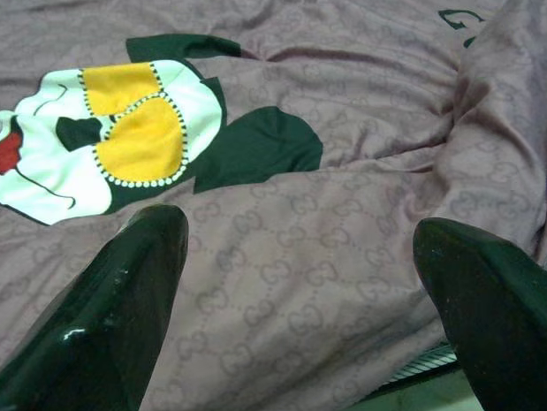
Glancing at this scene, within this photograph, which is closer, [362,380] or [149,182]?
[362,380]

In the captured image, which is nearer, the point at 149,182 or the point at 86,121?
the point at 149,182

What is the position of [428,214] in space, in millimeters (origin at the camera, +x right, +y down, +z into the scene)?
(86, 5, 198)

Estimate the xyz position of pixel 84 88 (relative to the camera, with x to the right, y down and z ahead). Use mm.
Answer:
(-166, -103, 316)

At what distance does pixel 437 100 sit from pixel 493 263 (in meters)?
0.277

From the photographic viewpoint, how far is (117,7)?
0.409 meters

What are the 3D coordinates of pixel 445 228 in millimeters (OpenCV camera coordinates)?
(43, 6, 88)

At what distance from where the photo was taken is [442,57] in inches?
13.52

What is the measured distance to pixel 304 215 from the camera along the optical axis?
21.1 cm

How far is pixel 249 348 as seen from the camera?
17.1 cm

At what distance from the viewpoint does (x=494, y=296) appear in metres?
0.067

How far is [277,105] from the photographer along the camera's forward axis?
295 millimetres

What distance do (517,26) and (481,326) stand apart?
0.257m

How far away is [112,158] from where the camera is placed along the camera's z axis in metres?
0.270

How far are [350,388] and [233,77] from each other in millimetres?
247

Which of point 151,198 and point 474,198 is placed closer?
point 474,198

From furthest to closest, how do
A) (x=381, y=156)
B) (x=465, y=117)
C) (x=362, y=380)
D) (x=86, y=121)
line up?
(x=86, y=121) > (x=381, y=156) > (x=465, y=117) > (x=362, y=380)

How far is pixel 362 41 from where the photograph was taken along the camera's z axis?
1.193ft

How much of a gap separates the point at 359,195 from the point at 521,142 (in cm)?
9.4

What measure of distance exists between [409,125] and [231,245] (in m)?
0.175

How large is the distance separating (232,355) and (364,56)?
29.4cm

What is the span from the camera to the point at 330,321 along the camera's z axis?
0.566 feet

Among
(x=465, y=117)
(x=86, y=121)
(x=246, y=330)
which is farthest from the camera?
(x=86, y=121)
